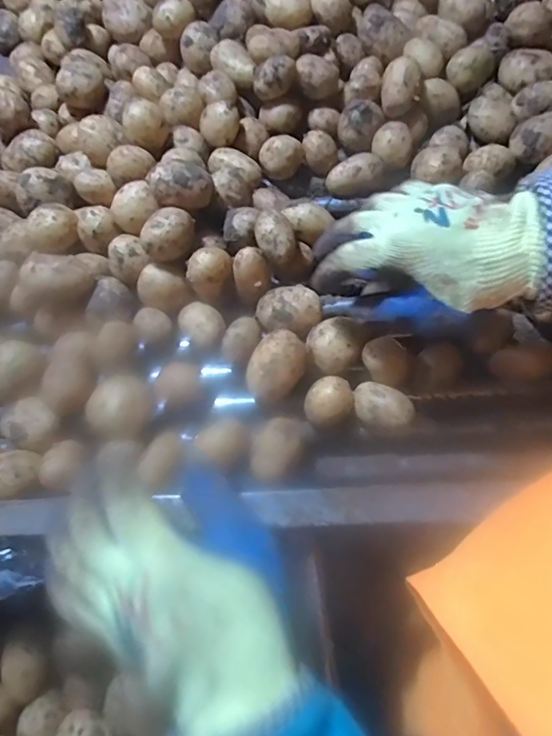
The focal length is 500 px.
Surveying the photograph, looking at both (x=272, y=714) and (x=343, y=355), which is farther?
(x=343, y=355)

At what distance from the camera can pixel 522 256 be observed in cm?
28.6

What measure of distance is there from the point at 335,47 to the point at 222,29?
12.5 cm

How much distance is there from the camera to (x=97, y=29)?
1.944 ft

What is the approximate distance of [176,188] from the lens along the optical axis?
1.424 feet

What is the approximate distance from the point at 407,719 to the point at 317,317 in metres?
0.289

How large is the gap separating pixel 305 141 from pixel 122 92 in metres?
0.221

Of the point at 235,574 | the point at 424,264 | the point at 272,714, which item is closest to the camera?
the point at 272,714

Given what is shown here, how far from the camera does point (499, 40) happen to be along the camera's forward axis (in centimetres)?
52.4

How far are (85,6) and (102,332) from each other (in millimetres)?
437

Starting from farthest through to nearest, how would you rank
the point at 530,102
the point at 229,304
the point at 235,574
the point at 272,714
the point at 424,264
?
1. the point at 530,102
2. the point at 229,304
3. the point at 424,264
4. the point at 235,574
5. the point at 272,714

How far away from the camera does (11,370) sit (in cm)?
42.4

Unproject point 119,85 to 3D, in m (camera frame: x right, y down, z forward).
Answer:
(-0.175, -0.316, 0.551)

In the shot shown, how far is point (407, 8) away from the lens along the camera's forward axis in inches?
22.28

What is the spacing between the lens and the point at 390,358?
0.407m

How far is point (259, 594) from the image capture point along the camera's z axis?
0.851 ft

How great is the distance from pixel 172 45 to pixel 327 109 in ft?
0.667

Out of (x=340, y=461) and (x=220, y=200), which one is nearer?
(x=340, y=461)

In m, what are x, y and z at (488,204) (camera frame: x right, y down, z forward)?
(0.133, -0.103, 0.312)

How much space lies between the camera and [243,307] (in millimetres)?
458

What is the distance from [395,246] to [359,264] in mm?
27

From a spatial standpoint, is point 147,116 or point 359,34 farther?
point 359,34

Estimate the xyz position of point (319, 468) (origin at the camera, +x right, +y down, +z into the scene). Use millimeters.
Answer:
(36, 82, 406)
